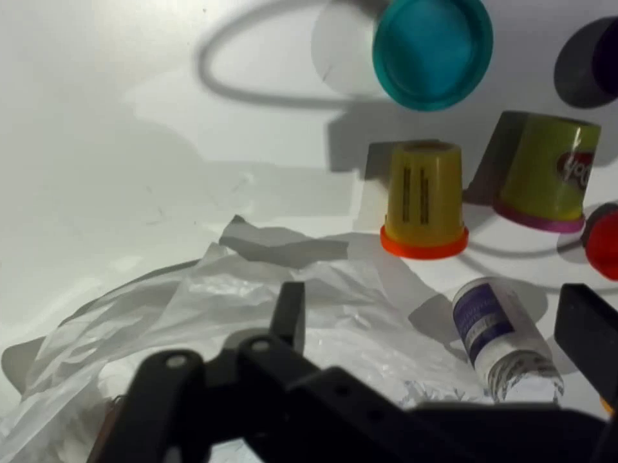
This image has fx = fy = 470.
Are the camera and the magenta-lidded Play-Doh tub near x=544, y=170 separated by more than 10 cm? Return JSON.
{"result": true}
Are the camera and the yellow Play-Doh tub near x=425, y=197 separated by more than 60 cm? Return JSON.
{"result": false}
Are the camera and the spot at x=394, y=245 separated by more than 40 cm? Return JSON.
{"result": false}
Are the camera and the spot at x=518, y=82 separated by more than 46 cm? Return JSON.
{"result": false}
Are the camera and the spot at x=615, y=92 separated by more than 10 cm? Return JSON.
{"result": true}
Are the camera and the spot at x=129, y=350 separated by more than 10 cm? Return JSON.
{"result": true}
